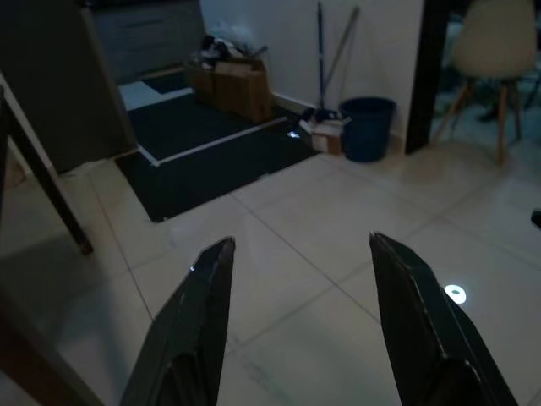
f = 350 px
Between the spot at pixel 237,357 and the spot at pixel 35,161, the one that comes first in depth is the spot at pixel 237,357.
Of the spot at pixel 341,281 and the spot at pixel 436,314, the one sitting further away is the spot at pixel 341,281.
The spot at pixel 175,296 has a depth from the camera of 3.2 inches.
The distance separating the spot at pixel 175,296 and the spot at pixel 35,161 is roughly 52.0 inches.
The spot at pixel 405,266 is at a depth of 3.4 inches.
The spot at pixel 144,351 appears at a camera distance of 3.0 inches.
